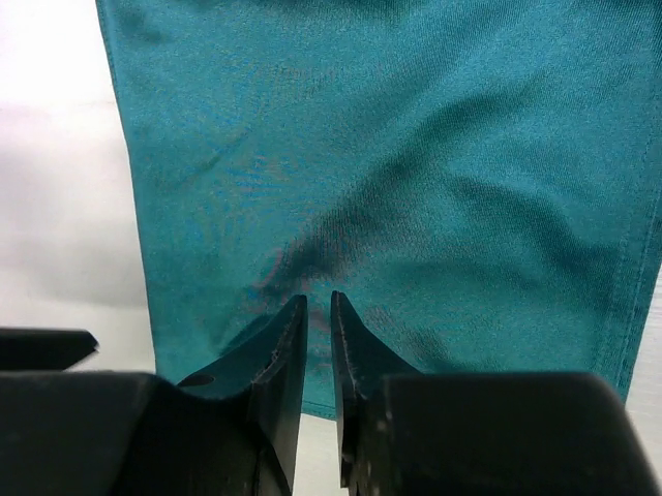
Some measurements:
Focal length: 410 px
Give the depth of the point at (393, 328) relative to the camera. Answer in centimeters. Roughly 19.6cm.
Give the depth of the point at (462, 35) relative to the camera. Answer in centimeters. Roughly 15.1cm.
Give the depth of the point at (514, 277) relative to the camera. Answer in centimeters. Roughly 17.0cm.
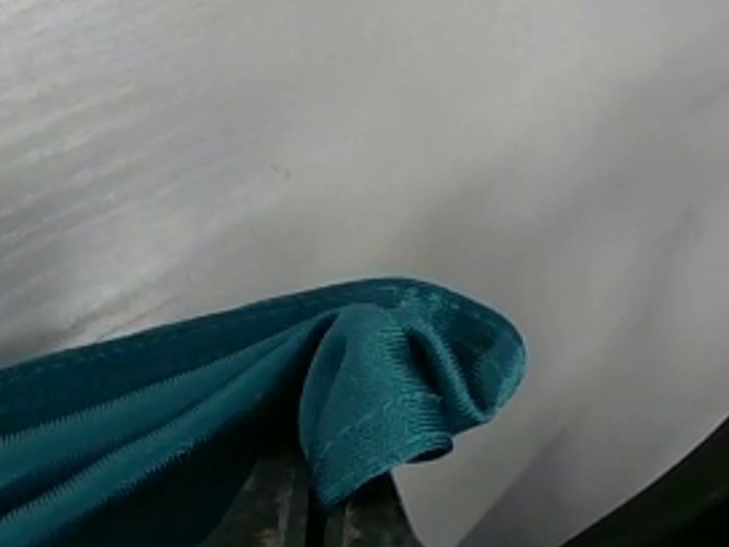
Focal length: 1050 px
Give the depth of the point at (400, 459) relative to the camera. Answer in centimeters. Roughly 12.3cm.
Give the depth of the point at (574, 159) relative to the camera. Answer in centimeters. Roughly 25.2cm.
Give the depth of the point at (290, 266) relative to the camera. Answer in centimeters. Roughly 20.2cm.
